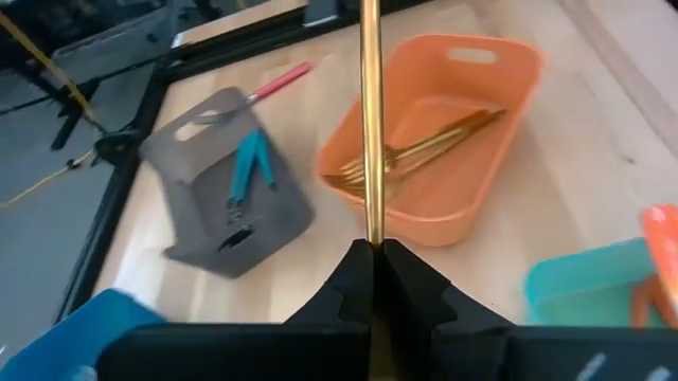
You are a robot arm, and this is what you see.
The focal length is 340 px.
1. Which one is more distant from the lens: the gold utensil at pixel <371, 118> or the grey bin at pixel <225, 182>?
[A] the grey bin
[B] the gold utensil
[A] the grey bin
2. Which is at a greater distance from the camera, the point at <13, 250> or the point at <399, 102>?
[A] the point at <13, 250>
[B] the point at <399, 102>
[A] the point at <13, 250>
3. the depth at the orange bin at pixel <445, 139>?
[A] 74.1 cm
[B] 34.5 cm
[B] 34.5 cm
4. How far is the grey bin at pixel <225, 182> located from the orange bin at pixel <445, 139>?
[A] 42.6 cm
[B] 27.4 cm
[B] 27.4 cm
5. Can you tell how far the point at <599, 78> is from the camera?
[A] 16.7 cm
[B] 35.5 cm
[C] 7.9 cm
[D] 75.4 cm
[B] 35.5 cm
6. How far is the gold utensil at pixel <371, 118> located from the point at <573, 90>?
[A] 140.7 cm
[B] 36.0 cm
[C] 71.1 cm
[B] 36.0 cm
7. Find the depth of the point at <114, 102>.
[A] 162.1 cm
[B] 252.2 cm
[B] 252.2 cm
